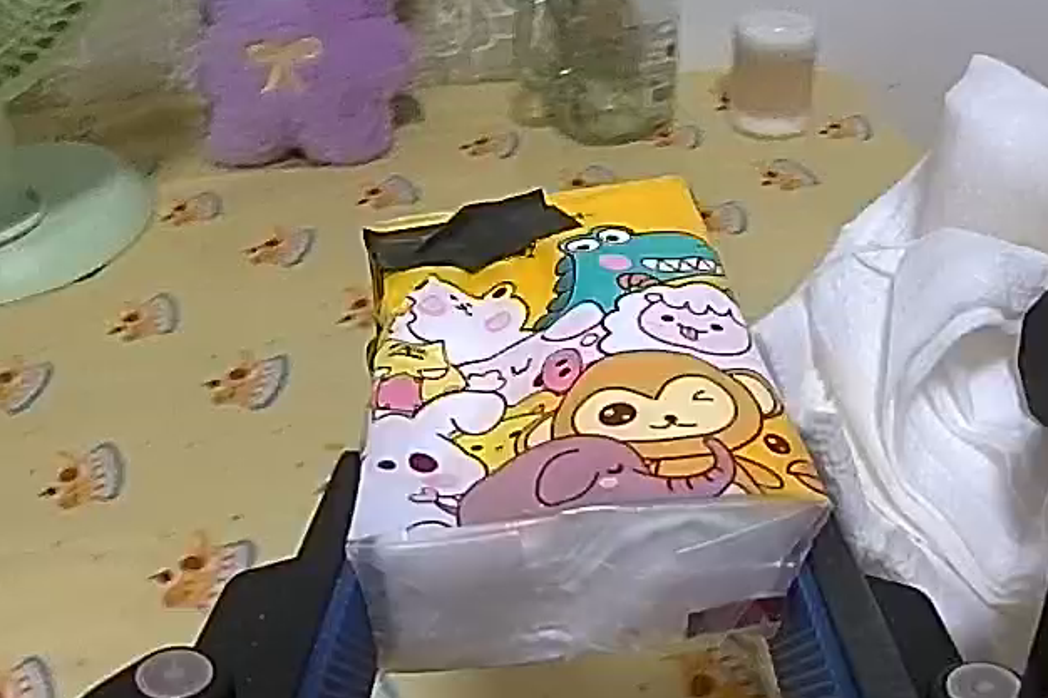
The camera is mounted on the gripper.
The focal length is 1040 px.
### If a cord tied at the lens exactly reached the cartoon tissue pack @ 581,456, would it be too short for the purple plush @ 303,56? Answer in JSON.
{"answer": "yes"}

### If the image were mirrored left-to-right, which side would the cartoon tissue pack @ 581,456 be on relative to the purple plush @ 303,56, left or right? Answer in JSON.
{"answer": "left"}

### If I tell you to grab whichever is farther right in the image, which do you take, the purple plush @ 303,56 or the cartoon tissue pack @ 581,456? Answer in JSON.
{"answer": "the cartoon tissue pack"}

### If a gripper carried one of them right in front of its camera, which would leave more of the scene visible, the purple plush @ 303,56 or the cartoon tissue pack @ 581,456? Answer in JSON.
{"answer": "the cartoon tissue pack"}

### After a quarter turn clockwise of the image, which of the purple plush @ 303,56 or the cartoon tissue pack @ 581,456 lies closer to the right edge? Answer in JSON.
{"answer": "the purple plush"}

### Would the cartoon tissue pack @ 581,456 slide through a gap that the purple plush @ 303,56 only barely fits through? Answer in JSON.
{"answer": "yes"}

